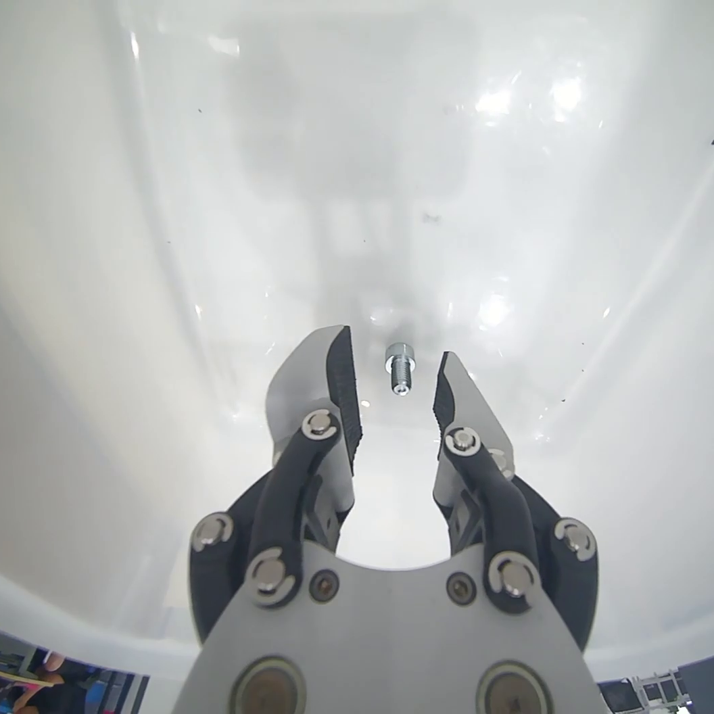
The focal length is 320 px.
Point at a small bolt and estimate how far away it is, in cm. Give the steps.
Location: (399, 368)
Edges: (400, 342), (400, 395)
Apparent size = 395 - 342 = 53 px
Actual size: about 2.2 cm
Distance = focal length * actual size / apparent size = 320 * 2.2 / 53 = 13.3 cm
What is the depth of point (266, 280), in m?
0.116
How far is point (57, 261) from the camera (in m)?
0.103
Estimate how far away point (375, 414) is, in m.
0.161
